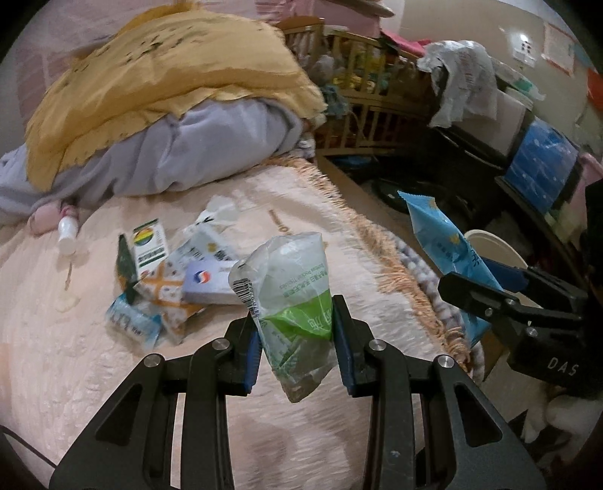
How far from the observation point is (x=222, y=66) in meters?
0.282

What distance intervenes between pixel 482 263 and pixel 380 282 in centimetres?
15.5

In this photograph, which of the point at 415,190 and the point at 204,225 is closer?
the point at 204,225

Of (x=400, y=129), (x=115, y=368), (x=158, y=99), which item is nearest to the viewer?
(x=115, y=368)

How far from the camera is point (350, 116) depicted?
0.945 meters

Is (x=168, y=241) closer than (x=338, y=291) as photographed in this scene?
No

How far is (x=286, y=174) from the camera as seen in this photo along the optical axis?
1.222 ft

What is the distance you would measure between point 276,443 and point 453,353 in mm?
203

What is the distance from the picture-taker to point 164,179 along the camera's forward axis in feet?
0.982

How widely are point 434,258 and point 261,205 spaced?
0.860ft

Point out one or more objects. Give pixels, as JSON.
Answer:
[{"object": "bed", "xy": [94, 377]}]

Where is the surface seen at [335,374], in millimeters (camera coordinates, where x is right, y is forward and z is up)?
(34, 186, -116)

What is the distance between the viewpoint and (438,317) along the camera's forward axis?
0.726 ft

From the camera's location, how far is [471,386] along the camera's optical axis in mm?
49

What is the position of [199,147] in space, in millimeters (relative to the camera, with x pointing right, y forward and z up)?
(-141, 288, 141)

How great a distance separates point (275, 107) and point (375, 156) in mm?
983

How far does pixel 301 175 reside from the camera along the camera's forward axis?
0.375 meters

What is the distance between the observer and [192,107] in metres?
0.284
